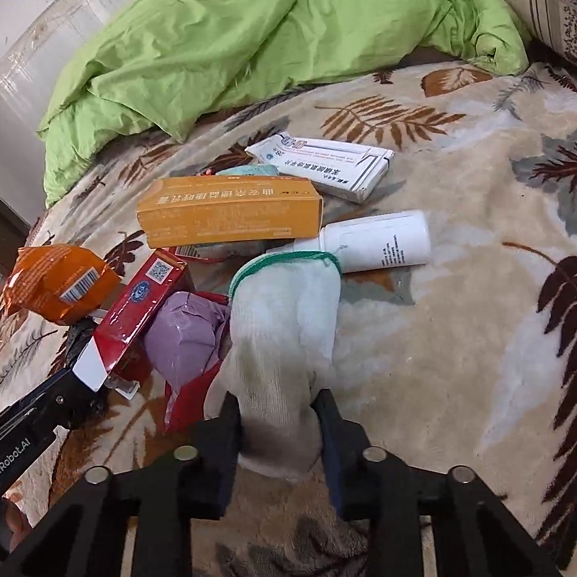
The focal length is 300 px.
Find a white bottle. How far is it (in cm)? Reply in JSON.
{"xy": [379, 241], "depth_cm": 14.7}
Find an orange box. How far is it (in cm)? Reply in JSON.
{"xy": [228, 209], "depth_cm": 15.3}
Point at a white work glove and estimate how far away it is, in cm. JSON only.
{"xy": [276, 351], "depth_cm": 11.2}
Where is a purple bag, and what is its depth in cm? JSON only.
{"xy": [189, 336], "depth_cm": 14.7}
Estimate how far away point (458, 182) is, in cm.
17.2
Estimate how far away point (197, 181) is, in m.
0.17
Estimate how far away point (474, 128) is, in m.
0.19
